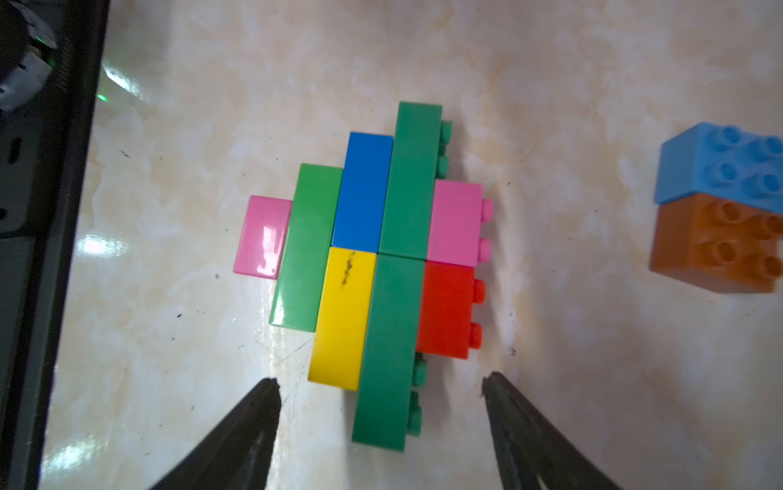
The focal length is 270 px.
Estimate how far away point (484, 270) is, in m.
0.134
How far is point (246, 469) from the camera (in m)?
0.080
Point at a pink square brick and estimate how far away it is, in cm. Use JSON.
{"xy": [263, 237], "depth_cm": 11.2}
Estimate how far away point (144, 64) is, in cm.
17.2
